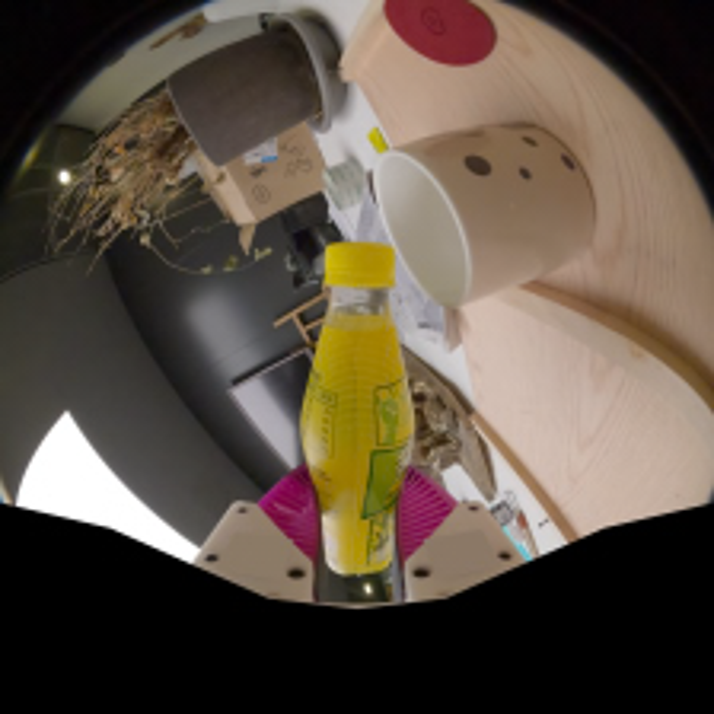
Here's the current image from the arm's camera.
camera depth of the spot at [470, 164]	8 centimetres
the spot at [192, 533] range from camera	161 centimetres
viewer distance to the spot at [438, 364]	57 centimetres
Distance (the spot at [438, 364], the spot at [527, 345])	35 centimetres
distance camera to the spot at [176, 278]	208 centimetres
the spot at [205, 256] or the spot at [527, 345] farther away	The spot at [205, 256]
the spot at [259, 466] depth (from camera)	292 centimetres
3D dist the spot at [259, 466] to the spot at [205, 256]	233 centimetres
